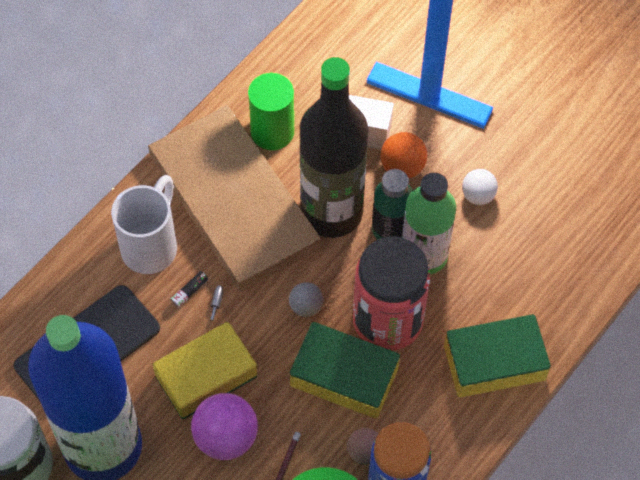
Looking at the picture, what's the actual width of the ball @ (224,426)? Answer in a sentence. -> To grasp the ball @ (224,426), the gripper must open about 0.07 m.
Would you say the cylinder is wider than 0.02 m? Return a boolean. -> True
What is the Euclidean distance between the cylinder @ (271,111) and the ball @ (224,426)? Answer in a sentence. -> The distance separating the cylinder @ (271,111) and the ball @ (224,426) is roughly 0.39 m.
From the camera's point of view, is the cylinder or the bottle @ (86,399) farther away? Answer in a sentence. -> Between the bottle @ (86,399) and the cylinder, the one lying at greater depth is the cylinder.
